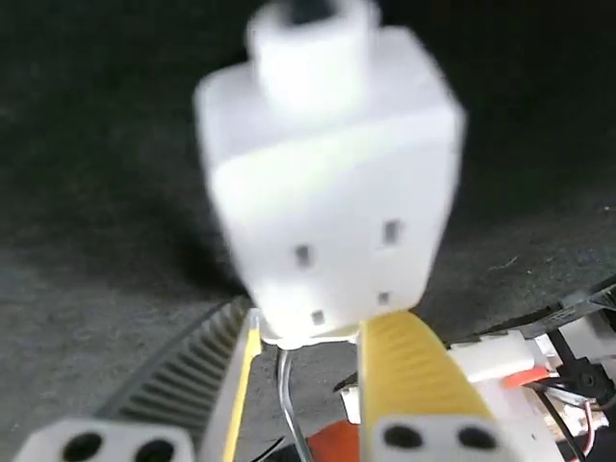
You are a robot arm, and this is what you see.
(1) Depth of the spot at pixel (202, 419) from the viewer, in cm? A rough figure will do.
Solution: About 8 centimetres.
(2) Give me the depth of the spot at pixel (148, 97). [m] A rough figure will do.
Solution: About 0.06 metres.
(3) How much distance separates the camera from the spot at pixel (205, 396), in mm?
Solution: About 87 millimetres.
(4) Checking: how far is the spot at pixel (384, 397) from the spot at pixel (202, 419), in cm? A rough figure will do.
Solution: About 4 centimetres.
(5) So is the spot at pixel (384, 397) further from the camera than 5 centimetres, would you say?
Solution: Yes.
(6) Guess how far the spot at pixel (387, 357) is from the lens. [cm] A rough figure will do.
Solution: About 10 centimetres.
